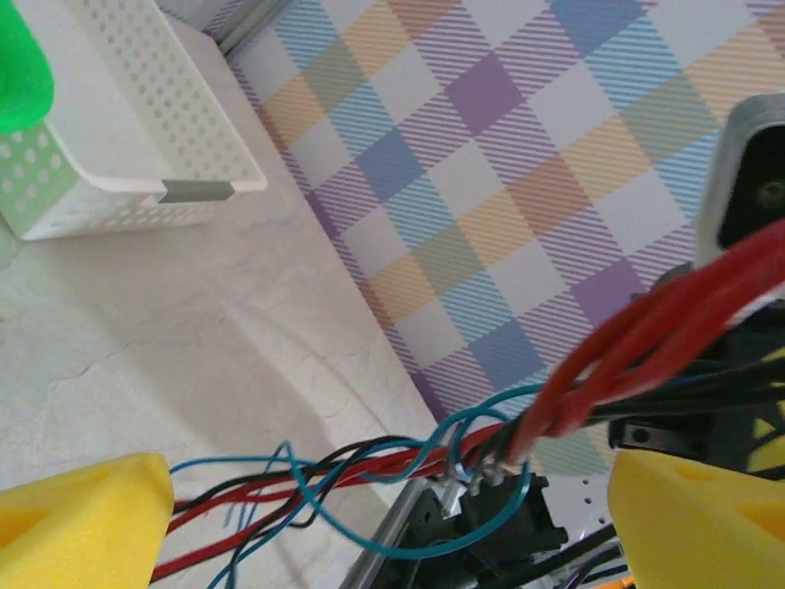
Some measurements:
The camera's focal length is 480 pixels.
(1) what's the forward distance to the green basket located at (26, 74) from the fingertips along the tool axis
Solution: 228 mm forward.
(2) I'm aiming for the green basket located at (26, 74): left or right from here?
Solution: For the green basket located at (26, 74), it's left.
